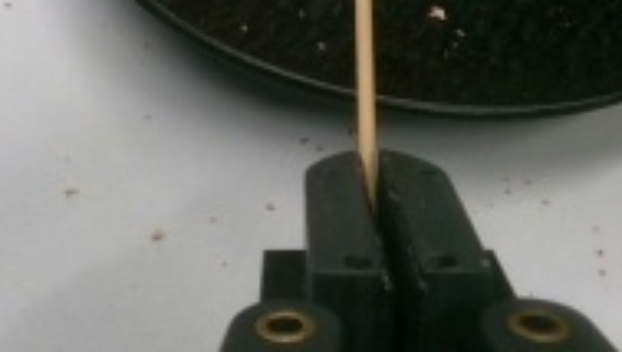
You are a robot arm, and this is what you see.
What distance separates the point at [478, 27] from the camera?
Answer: 19.6 cm
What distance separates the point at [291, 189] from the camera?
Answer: 17.3 cm
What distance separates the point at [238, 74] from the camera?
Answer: 19.3 cm
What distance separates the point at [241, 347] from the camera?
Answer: 6.9 cm
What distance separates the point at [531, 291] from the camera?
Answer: 16.3 cm
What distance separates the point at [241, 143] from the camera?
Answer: 18.0 cm
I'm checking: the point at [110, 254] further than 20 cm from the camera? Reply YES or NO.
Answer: NO
